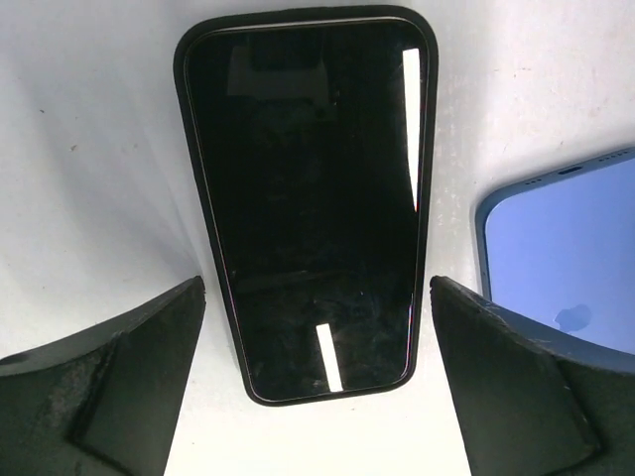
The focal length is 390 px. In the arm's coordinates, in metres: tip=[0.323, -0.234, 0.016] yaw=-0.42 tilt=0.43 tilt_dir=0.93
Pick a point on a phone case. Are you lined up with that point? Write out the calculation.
Phone case: pixel (182, 79)
Spot straight below the gripper: (316, 287)
Error right in the image ≈ -0.037 m
Error up in the image ≈ 0.074 m
Image right, in the arm's axes = (cos(yaw), sin(yaw)) = (cos(-0.42), sin(-0.42)) = (0.913, -0.408)
Image up, in the arm's axes = (-sin(yaw), cos(yaw)) = (0.408, 0.913)
Move = error right × image right + error up × image up = -0.037 × (0.913, -0.408) + 0.074 × (0.408, 0.913) = (-0.004, 0.083) m
Goal = tip + move = (0.323, -0.234) + (-0.004, 0.083) = (0.319, -0.151) m
Length of the move = √((-0.004)² + 0.083²) = 0.083 m
Lined up (within 0.02 m)? 0.083 ≥ 0.02, so no
